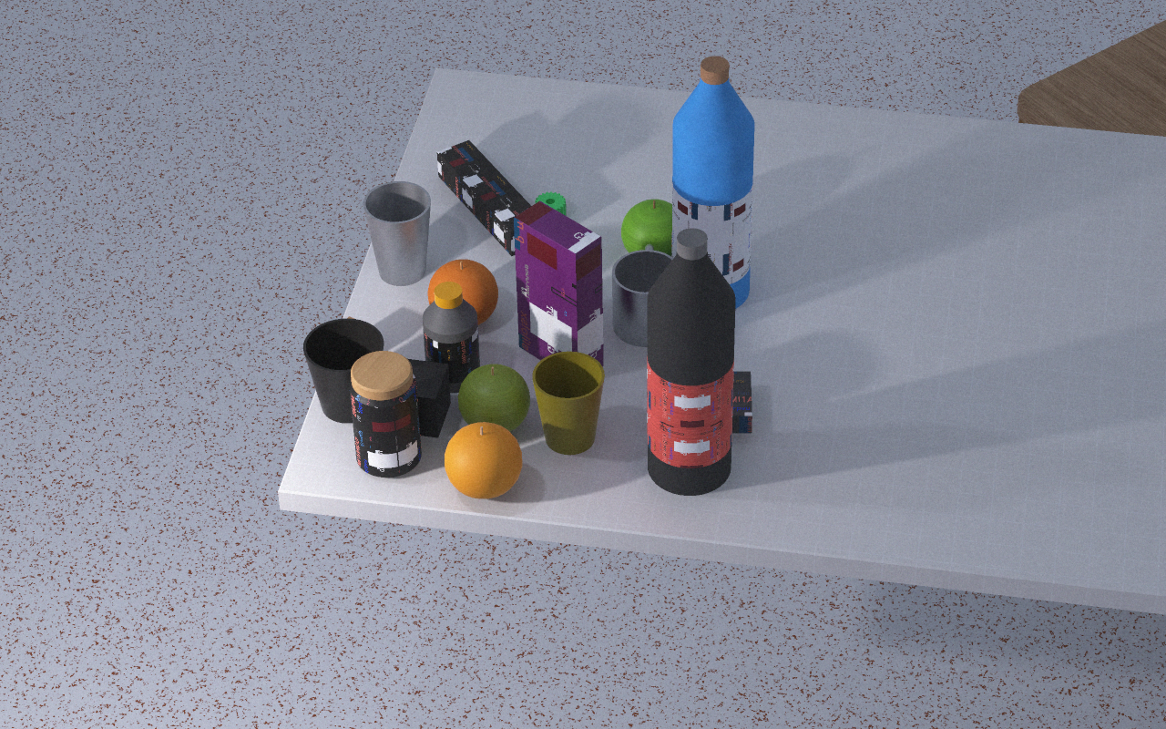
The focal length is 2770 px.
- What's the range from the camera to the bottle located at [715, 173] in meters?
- 2.96 m
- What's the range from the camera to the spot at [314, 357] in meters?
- 2.97 m
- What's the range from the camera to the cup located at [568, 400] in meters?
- 2.86 m
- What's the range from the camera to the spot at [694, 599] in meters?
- 3.63 m
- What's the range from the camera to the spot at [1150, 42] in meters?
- 3.76 m
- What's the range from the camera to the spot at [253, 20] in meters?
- 4.63 m
